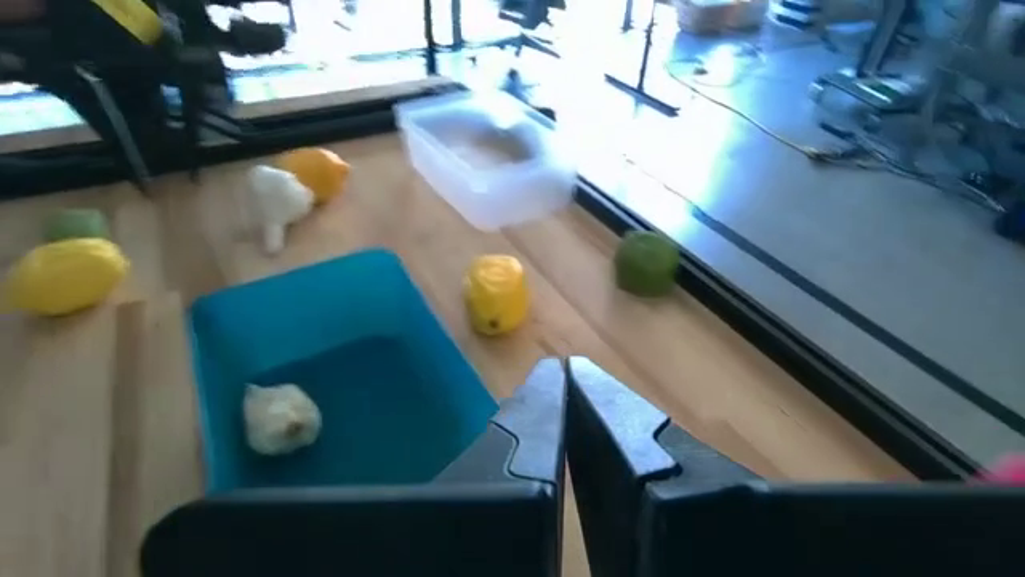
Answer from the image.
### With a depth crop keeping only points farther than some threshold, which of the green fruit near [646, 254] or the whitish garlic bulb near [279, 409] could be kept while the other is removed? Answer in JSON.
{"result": "the green fruit"}

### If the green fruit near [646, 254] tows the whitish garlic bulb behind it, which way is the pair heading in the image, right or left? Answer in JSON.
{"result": "right"}

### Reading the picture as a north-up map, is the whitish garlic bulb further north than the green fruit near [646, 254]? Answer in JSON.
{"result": "no"}

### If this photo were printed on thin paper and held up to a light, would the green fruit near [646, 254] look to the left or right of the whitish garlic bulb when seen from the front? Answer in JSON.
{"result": "right"}

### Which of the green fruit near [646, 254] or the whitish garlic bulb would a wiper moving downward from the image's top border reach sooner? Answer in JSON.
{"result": "the green fruit"}

